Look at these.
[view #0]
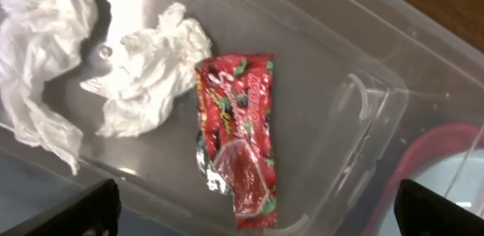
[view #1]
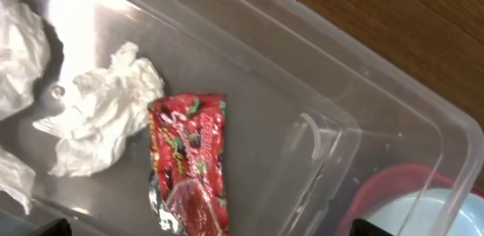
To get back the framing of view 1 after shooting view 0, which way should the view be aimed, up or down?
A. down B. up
B

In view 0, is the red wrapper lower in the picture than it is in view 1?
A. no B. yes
A

